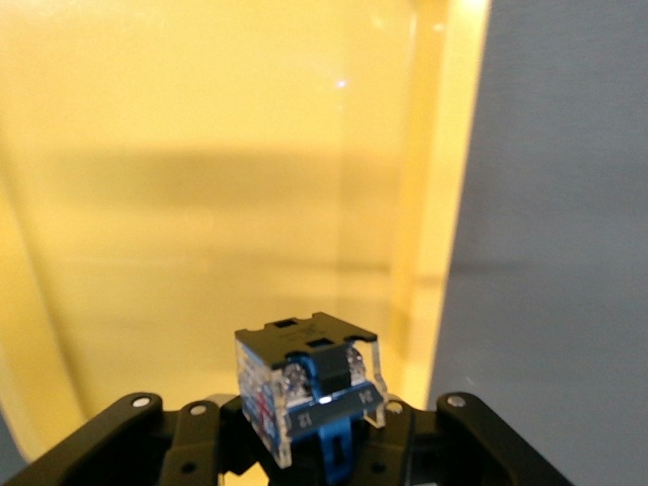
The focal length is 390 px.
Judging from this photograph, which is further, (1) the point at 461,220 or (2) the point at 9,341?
(2) the point at 9,341

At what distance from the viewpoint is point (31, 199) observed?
21.5 cm

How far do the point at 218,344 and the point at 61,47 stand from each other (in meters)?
0.18

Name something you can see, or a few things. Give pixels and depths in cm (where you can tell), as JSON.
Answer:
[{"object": "clear relay", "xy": [309, 380]}, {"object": "yellow tray floor", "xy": [203, 203], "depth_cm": 21.0}]

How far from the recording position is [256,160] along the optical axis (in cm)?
20.0

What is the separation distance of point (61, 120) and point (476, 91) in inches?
8.08

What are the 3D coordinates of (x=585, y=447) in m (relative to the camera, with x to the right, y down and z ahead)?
(0.179, 0.140, 0.268)

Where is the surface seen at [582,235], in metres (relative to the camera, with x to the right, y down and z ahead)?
(0.136, -0.005, 0.207)

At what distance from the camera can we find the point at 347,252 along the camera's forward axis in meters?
0.22

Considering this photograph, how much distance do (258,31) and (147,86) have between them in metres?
0.06

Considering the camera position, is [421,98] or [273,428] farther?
[421,98]

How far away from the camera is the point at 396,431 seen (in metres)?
0.10

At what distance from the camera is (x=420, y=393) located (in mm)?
235

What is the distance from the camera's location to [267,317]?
23.7 centimetres

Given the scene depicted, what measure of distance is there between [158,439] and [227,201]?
13.1 cm

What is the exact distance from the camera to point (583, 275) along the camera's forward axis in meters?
0.22

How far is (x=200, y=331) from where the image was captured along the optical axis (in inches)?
9.65
